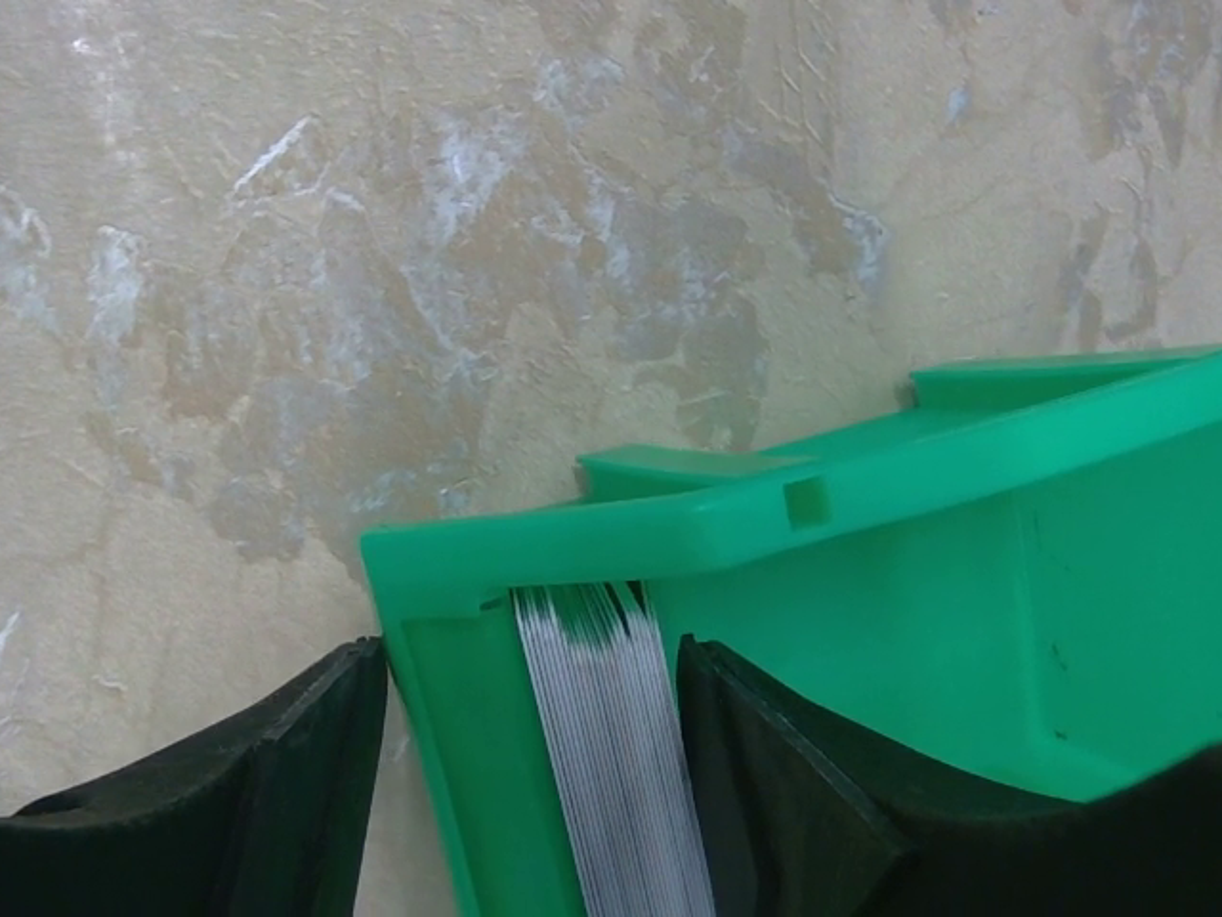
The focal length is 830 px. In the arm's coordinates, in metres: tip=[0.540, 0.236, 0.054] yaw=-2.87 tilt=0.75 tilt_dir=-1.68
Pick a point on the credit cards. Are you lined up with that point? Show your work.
Credit cards: pixel (613, 767)
Where the gripper would land if lowered vertically: (530, 671)
Gap right in the picture ~ 0.007 m
Gap up in the picture ~ -0.010 m
Picture right, in the arm's axes = (cos(yaw), sin(yaw)) = (cos(-2.87), sin(-2.87)) = (-0.963, -0.268)
Picture up, in the arm's axes = (-sin(yaw), cos(yaw)) = (0.268, -0.963)
Move = gap right * picture right + gap up * picture up = 0.007 * (-0.963, -0.268) + (-0.010) * (0.268, -0.963) = (-0.009, 0.008) m
New position = tip + move = (0.540, 0.236) + (-0.009, 0.008) = (0.531, 0.244) m
Length of the move = sqrt((-0.009)**2 + 0.008**2) = 0.012 m
Lined up (within 0.02 m)? 0.012 < 0.02, so yes
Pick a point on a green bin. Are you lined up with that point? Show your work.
Green bin: pixel (1056, 575)
Where the gripper would land if lowered vertically: (530, 671)
Gap right in the picture ~ 0.150 m
Gap up in the picture ~ 0.004 m
Picture right, in the arm's axes = (cos(yaw), sin(yaw)) = (cos(-2.87), sin(-2.87)) = (-0.963, -0.268)
Picture up, in the arm's axes = (-sin(yaw), cos(yaw)) = (0.268, -0.963)
Move = gap right * picture right + gap up * picture up = 0.150 * (-0.963, -0.268) + 0.004 * (0.268, -0.963) = (-0.143, -0.044) m
New position = tip + move = (0.540, 0.236) + (-0.143, -0.044) = (0.397, 0.192) m
Length of the move = sqrt((-0.143)**2 + (-0.044)**2) = 0.150 m
Lined up (within 0.02 m)? 0.150 >= 0.02, so no
